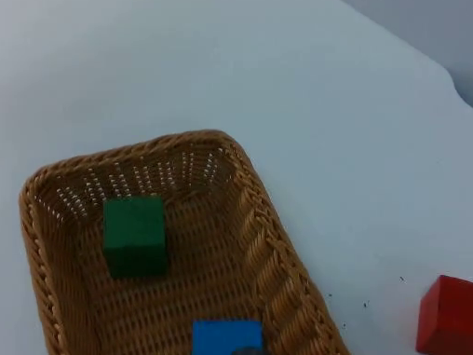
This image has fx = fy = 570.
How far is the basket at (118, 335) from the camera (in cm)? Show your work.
Physical span: about 19.7 cm
Edge pixels: (43, 332), (308, 276)
Apparent span = sqrt((308 - 43)^2 + (332 - 276)^2) = 271 px
Distance = focal length * physical span / apparent span = 570 * 19.7 / 271 = 41.4 cm
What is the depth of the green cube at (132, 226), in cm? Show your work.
Physical span: about 6.7 cm
Edge pixels: (131, 198), (136, 276)
Apparent span = sqrt((136 - 131)^2 + (276 - 198)^2) = 78 px
Distance = focal length * physical span / apparent span = 570 * 6.7 / 78 = 49.0 cm
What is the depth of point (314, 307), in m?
0.419
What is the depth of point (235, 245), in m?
0.503
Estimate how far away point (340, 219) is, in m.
0.540
